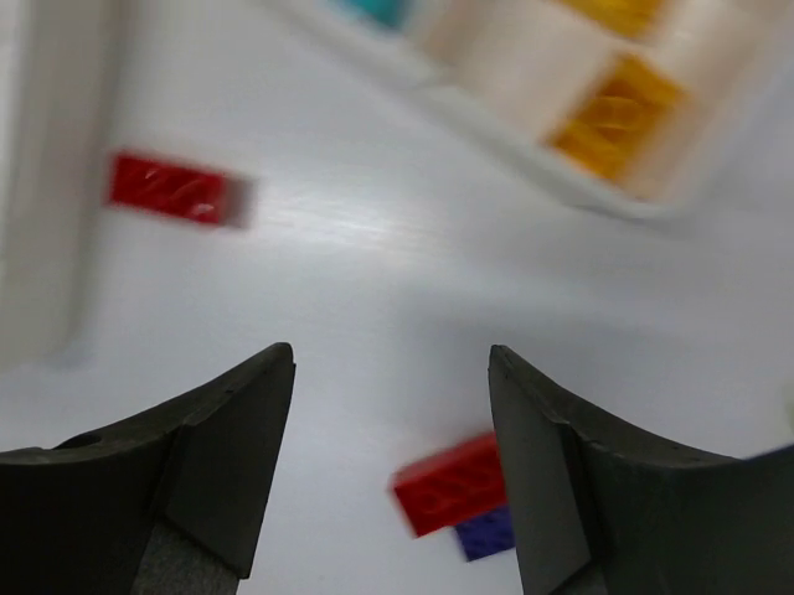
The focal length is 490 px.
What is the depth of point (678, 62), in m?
0.241
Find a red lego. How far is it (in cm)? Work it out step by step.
Position in the image: (453, 486)
Endpoints: (439, 453), (466, 519)
Apparent span = √((466 − 439)² + (519 − 453)²) = 71 px
True span ≈ 3.6 cm
Depth = focal length × true span / apparent span = 490 × 3.6 / 71 = 24.8 cm
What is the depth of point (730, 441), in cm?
25.6
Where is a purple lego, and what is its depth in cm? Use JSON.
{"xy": [486, 536], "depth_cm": 26.4}
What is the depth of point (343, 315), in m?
0.273
